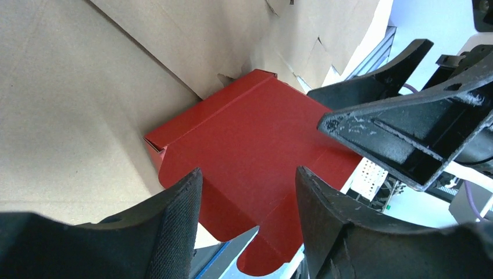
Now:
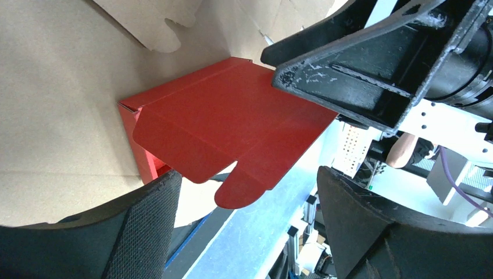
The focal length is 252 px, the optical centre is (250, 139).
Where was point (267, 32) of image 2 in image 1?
[299, 73]
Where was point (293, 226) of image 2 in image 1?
hidden
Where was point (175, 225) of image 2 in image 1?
[207, 245]
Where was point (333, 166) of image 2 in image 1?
[351, 187]
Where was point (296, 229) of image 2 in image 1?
hidden
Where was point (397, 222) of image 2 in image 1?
on the gripper
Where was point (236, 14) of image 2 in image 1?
[275, 62]
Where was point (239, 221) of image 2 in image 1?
hidden
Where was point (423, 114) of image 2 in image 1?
hidden
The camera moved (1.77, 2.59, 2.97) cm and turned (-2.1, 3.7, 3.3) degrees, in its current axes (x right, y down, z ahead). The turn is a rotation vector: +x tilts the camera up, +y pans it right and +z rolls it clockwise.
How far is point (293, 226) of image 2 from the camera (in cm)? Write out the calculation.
Match in image 1: hidden, so can't triangulate
Estimated depth: about 76.3 cm
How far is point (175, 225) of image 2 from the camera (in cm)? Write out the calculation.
Match in image 1: (207, 245)
Lens distortion: small
Without the rotation = (207, 245) rotated by (2.1, -3.7, -3.3) degrees = (197, 238)
Shift in x = 197 - 175 = 22 px
Pixels from centre = 197 - 250 = -53 px
Depth = (focal length * move right - pixels from centre * move ahead) / shift = (252 * 1.77 - (-53) * 2.97) / 22 = (446.04 - (-157.41)) / 22 = 603.45 / 22 = 27.4 cm
